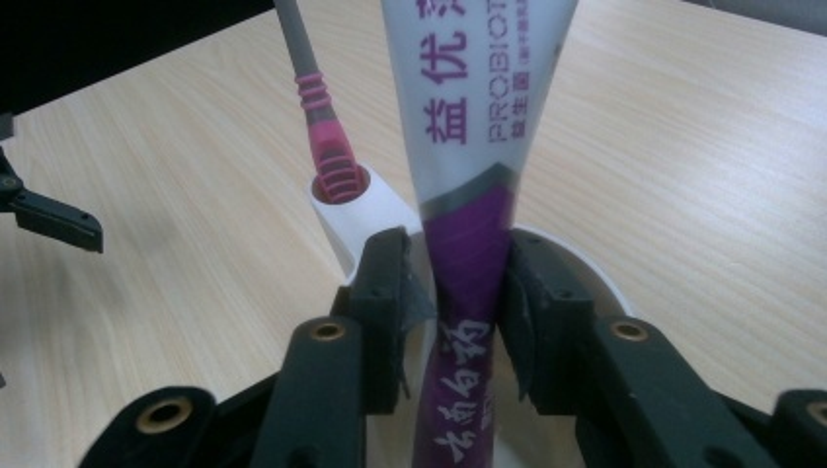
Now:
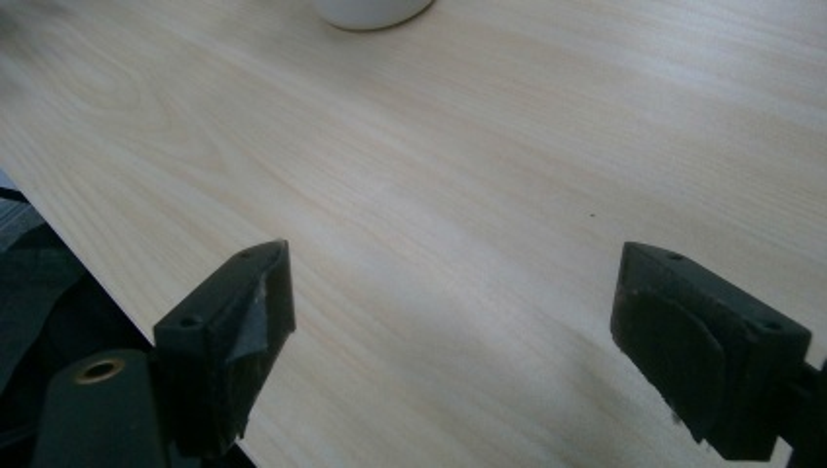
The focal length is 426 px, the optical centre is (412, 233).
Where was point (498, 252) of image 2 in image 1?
out of view
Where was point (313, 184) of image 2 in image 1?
out of view
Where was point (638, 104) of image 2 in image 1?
out of view
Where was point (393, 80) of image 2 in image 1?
out of view
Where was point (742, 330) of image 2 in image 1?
on the gripper
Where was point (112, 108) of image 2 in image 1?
out of view
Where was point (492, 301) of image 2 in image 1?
out of view
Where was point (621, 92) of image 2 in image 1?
out of view
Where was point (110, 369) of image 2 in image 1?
on the gripper
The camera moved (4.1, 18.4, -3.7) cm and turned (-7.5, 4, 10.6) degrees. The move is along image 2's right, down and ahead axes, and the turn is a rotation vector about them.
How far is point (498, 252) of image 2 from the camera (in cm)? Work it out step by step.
In image 1: out of view, so can't triangulate
Depth ≈ 13.8 cm
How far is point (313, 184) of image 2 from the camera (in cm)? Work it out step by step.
In image 1: out of view, so can't triangulate
Depth ≈ 16.5 cm
